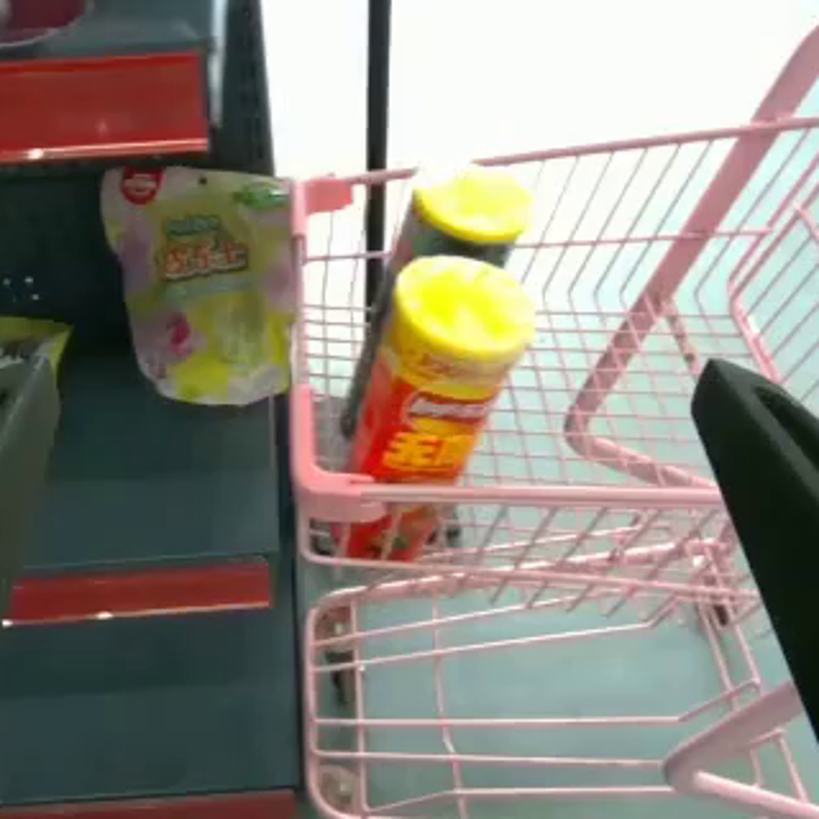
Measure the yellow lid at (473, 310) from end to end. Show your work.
True size ~ 6.8 cm
Edge pixels: (394, 291), (533, 326)
Size in the image = sqrt((533 - 394)**2 + (326 - 291)**2) = 143 px
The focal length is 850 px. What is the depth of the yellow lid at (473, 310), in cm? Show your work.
Distance from the camera = focal length * true size / size in the image = 850 * 6.8 / 143 = 40.4 cm
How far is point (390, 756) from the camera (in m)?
0.949
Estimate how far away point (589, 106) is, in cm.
216.8
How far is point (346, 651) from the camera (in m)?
1.073
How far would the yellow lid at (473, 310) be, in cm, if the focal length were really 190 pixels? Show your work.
Distance from the camera = focal length * true size / size in the image = 190 * 6.8 / 143 = 9.0 cm
